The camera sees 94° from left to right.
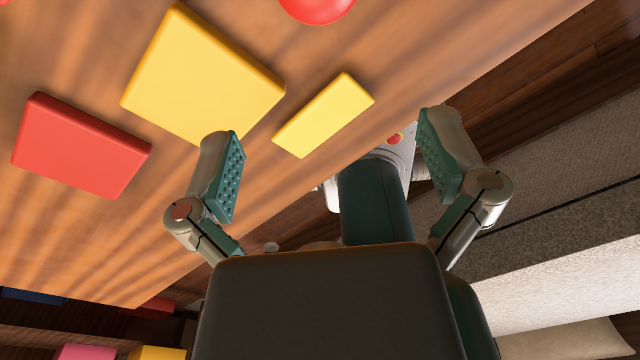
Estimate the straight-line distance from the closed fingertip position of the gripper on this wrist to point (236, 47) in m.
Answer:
0.204

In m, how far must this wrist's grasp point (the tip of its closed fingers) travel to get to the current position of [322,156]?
0.284

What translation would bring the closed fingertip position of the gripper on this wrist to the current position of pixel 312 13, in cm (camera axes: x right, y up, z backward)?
(-0.9, 10.8, -10.9)

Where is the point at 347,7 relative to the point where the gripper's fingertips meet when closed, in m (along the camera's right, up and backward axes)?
(0.018, 0.113, -0.109)

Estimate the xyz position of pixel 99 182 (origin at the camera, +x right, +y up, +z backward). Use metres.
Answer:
(-0.292, -0.003, -0.395)

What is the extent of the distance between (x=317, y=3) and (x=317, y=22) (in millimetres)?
15

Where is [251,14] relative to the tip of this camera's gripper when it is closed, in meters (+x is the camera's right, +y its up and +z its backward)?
(-0.063, 0.126, -0.143)

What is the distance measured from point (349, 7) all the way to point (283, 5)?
0.166 feet

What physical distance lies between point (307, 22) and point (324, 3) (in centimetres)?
2.2

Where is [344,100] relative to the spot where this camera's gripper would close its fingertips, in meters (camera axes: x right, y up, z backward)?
(0.023, 0.064, -0.192)

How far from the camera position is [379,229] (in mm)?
627

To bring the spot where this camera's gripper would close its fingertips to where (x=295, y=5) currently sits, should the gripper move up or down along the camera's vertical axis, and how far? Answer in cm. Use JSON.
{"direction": "up", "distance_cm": 11.2}

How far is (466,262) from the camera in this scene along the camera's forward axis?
3.476 feet

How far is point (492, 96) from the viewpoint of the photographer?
1.199 m

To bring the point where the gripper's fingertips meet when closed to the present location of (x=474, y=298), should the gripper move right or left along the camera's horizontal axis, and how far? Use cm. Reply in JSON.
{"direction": "right", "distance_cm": 2.6}

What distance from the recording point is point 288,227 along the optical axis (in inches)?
75.84

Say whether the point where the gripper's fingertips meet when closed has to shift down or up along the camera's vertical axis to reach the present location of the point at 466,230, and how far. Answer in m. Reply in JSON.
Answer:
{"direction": "down", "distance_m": 0.032}

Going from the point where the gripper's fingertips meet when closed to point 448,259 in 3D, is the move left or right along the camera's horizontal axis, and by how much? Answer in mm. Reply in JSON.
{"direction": "right", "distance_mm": 30}

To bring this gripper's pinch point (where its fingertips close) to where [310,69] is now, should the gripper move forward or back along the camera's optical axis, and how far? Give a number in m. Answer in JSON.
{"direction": "forward", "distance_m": 0.185}

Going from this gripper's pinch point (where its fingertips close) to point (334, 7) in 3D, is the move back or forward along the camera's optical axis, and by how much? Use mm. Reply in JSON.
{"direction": "forward", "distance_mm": 106}
